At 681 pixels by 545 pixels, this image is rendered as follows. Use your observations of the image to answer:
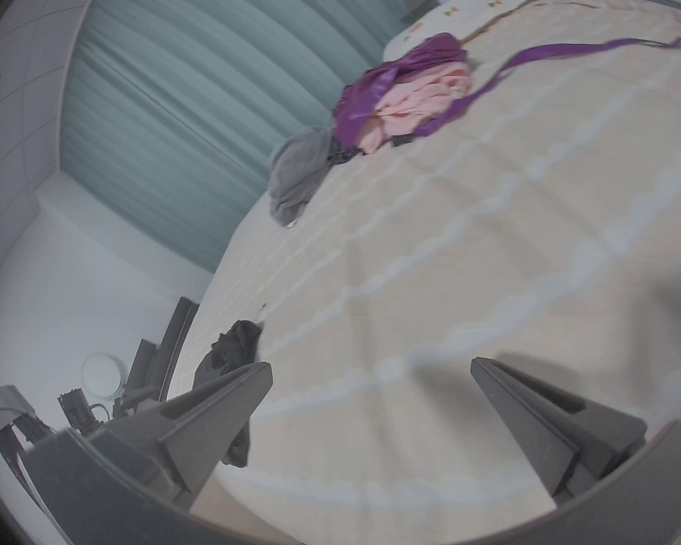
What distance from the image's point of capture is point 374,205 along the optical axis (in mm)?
253

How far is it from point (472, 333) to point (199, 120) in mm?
2013

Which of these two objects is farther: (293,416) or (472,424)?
(293,416)

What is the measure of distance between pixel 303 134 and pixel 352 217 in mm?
313

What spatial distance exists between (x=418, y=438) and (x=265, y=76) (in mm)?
1763

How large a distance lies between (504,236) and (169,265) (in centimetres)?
309.2

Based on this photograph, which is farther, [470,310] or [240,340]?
[240,340]

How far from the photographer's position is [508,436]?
0.233 feet

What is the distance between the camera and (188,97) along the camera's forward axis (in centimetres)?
113.3

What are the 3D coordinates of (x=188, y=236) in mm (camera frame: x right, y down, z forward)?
(-1711, -369, 2199)

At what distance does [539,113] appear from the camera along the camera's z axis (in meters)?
0.12

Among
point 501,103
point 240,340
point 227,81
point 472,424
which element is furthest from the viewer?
point 227,81

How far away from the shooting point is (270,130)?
4.526 ft

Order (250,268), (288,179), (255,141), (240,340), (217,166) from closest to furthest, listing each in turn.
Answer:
(240,340) → (288,179) → (250,268) → (255,141) → (217,166)

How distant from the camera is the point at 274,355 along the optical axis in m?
0.27

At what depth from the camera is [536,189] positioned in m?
0.11

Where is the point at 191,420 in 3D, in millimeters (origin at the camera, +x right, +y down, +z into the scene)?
(-43, 42, 50)

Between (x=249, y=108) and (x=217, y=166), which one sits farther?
(x=217, y=166)

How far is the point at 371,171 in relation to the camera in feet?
1.00

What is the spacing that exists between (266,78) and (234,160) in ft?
2.23

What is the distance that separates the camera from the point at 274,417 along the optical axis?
20.9 cm

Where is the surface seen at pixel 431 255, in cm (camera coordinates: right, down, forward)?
(6.9, -1.2, 15.7)

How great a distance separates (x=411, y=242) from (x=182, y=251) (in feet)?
9.80
